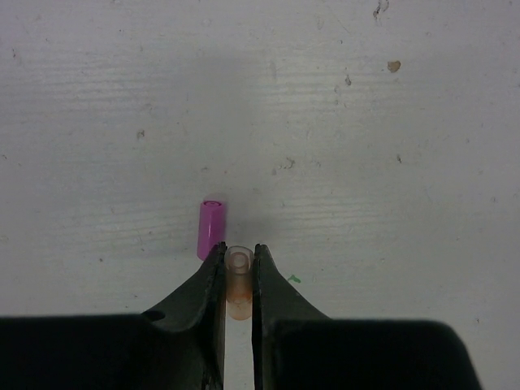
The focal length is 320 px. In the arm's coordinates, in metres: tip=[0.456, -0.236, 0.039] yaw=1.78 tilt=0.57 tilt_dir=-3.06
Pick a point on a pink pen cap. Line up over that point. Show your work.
Pink pen cap: at (212, 217)
Spot straight below the gripper: (247, 249)
Offset right in the picture: about -0.016 m
Offset up in the picture: about 0.010 m
Picture right, in the arm's axes = (cos(yaw), sin(yaw)) = (cos(1.78), sin(1.78)) = (-0.208, 0.978)
Picture up, in the arm's axes = (-sin(yaw), cos(yaw)) = (-0.978, -0.208)
Move = offset right * picture right + offset up * picture up = -0.016 * (-0.208, 0.978) + 0.010 * (-0.978, -0.208) = (-0.006, -0.018) m
Goal = tip + move = (0.456, -0.236) + (-0.006, -0.018) = (0.450, -0.254) m
Distance to move = sqrt((-0.006)^2 + (-0.018)^2) = 0.019 m
Lined up to begin with (within 0.02 m)? 0.019 < 0.02, so yes
